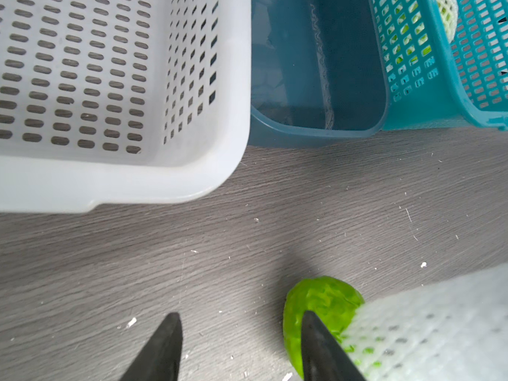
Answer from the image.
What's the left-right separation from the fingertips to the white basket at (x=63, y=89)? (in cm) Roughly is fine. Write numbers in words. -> Left by thirteen centimetres
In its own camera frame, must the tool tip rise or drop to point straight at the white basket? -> Up
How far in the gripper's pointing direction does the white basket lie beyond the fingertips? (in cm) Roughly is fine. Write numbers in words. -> Thirteen centimetres
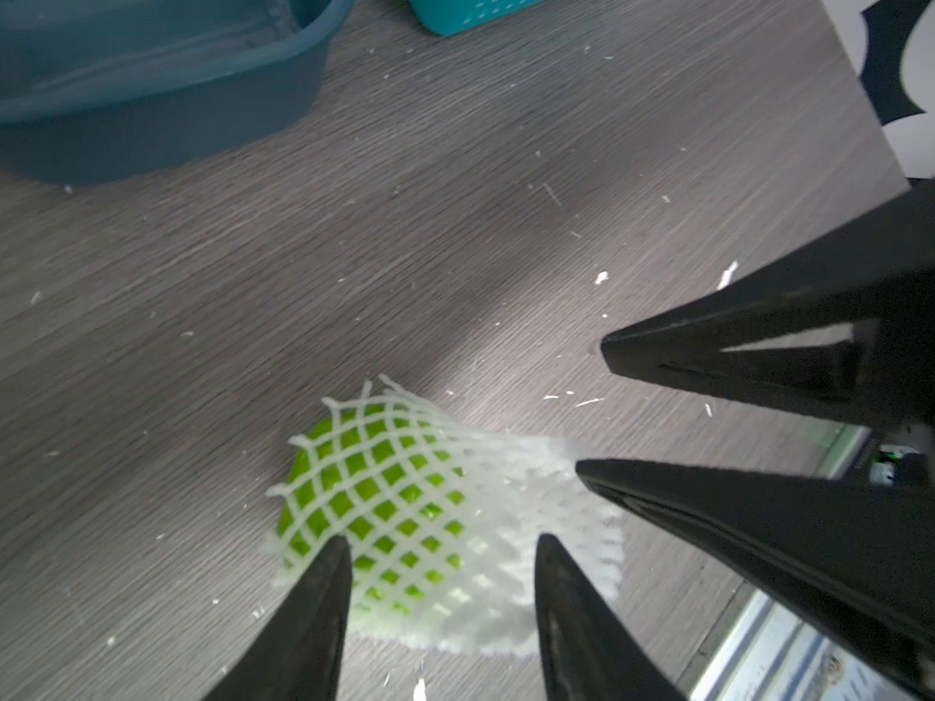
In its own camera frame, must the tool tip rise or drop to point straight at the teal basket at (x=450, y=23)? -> Up
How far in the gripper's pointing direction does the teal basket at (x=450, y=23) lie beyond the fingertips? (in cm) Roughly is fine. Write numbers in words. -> Nineteen centimetres
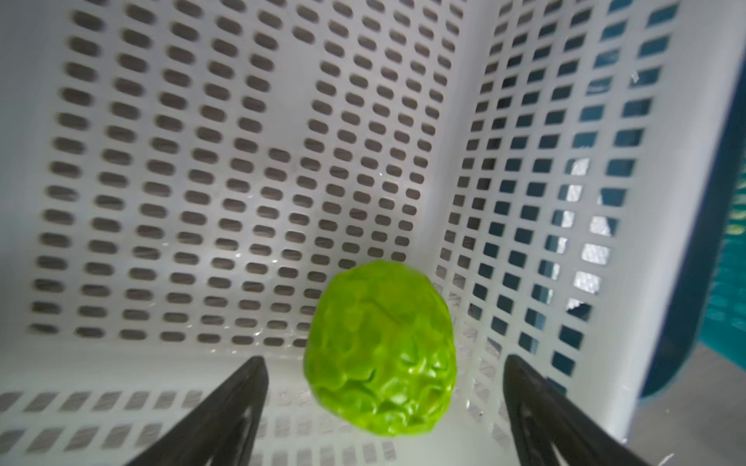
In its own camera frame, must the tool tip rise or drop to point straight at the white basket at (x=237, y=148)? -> Up
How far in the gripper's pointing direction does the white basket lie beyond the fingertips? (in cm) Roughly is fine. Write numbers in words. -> Seven centimetres
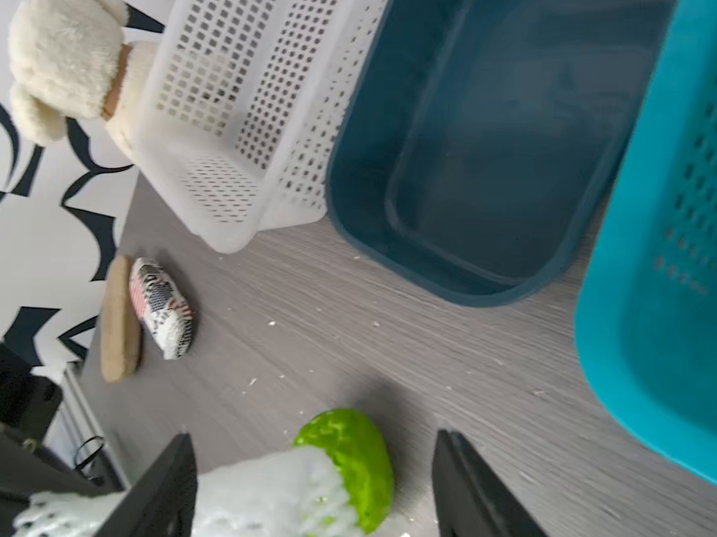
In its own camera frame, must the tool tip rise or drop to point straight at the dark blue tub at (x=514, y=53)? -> Up
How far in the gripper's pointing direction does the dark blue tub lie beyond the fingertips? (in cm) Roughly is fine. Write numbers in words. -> Twenty-four centimetres
